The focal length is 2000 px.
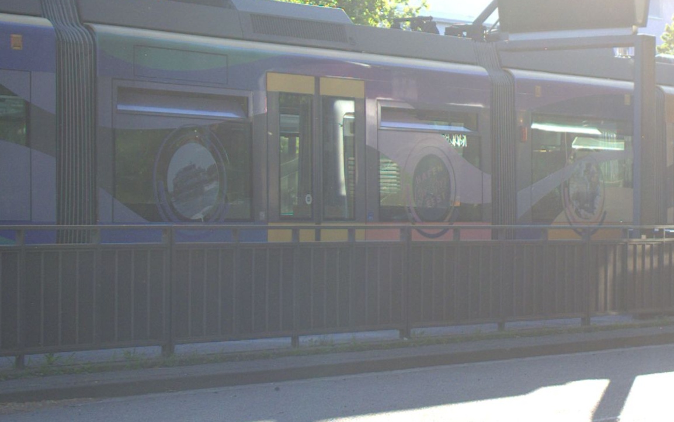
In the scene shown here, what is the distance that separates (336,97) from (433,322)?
12.5ft

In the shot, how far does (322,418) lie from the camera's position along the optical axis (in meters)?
12.7

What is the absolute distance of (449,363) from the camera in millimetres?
16078

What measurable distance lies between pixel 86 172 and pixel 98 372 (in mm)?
3971

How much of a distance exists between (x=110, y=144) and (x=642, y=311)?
5.49 m

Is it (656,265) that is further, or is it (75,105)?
(656,265)

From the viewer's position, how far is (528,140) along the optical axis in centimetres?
2252

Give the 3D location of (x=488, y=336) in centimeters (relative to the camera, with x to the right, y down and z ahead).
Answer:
(133, 109, 1752)

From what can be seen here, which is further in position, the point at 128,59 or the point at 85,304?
the point at 128,59

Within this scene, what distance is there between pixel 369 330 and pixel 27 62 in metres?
3.67

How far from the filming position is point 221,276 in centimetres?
1482

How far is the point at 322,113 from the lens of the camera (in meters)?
19.8

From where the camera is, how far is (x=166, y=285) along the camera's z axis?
14.4 metres

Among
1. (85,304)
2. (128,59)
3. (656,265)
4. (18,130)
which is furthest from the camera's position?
(656,265)

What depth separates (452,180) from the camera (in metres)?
21.5

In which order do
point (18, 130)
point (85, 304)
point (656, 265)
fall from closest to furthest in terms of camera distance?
1. point (85, 304)
2. point (18, 130)
3. point (656, 265)

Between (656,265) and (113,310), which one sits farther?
(656,265)

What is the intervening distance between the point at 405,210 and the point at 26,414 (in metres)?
8.87

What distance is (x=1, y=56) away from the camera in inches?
655

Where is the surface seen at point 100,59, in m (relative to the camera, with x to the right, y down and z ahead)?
(-2.06, -1.32, 17.50)

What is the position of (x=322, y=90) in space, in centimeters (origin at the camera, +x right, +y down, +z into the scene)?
(-14, -119, 1986)

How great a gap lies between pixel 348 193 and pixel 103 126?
3605mm

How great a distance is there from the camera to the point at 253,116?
19.1 metres
